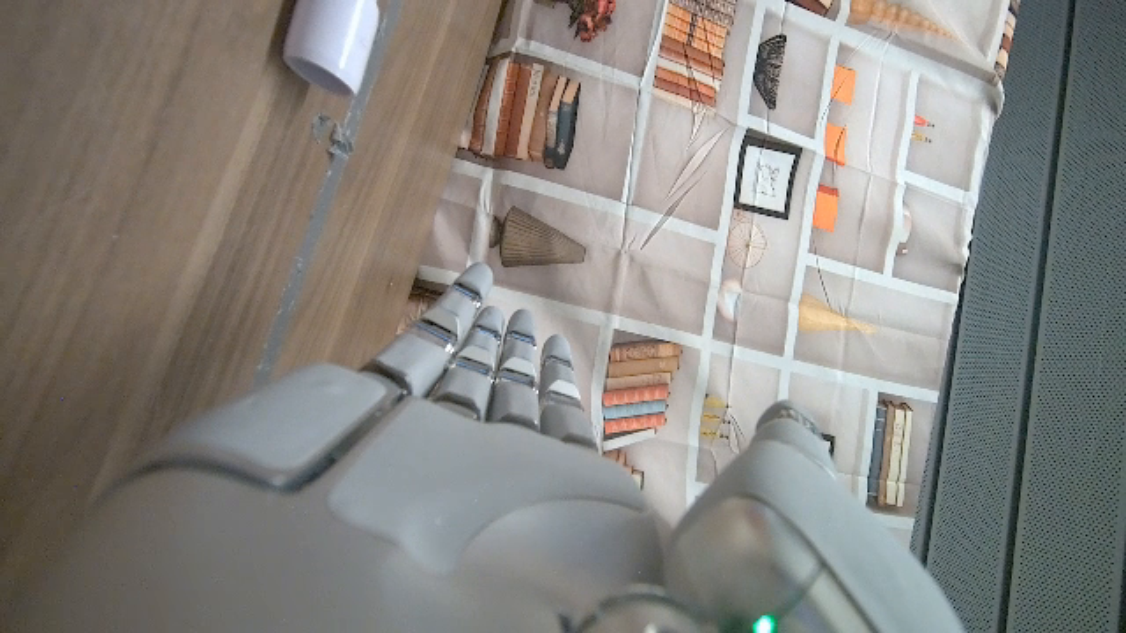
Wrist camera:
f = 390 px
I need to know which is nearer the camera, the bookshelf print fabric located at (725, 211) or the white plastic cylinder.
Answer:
The white plastic cylinder.
